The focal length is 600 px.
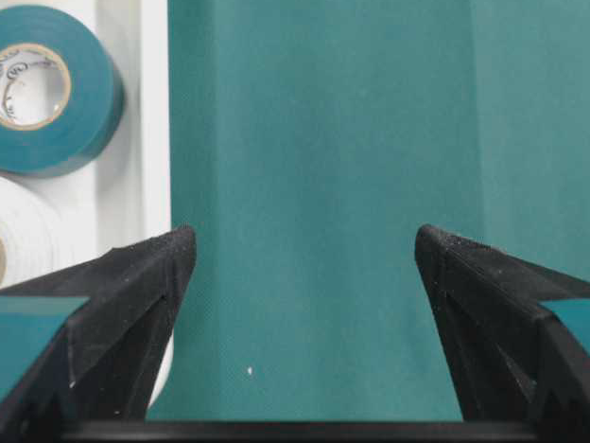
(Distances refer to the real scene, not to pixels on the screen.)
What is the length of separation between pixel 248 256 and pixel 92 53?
10.8 cm

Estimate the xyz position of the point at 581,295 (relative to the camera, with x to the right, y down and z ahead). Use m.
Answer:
(0.050, 0.013, 0.106)

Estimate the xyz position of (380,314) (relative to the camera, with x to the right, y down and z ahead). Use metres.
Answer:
(0.037, 0.040, 0.261)

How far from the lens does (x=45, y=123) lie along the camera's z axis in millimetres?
247

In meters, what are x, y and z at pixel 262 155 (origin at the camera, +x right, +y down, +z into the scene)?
(-0.014, -0.029, 0.267)

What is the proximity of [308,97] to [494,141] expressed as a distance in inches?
3.34

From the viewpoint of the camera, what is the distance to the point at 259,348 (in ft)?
0.851

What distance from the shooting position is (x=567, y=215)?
26.6 cm

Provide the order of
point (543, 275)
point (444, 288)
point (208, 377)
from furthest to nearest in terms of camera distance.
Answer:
1. point (208, 377)
2. point (444, 288)
3. point (543, 275)

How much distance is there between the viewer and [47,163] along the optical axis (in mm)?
246

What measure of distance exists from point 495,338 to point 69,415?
0.248 ft

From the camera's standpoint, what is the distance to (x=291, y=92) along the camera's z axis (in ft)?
0.884

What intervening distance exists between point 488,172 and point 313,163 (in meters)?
0.077

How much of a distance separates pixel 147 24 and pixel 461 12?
14.1 centimetres

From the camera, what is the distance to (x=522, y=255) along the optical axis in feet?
0.867

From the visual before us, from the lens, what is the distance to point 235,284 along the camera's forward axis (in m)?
0.262

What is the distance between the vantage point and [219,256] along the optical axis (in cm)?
26.3

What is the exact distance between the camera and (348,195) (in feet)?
0.872

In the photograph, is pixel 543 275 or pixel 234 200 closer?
pixel 543 275

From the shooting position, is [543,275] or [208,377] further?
[208,377]

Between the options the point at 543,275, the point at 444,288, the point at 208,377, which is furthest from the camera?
the point at 208,377

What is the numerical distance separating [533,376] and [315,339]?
0.168 metres

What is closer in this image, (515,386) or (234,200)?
(515,386)
